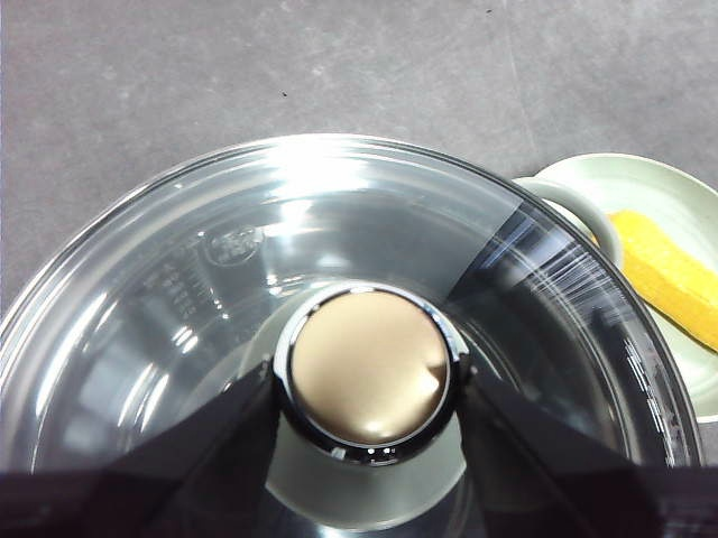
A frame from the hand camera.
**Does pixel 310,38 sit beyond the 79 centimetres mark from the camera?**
no

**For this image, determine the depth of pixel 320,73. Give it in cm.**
44.3 centimetres

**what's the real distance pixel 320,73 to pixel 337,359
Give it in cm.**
37.9 centimetres

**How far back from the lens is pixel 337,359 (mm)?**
119 millimetres

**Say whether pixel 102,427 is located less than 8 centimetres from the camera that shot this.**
no

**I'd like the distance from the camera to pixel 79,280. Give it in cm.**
19.1 centimetres

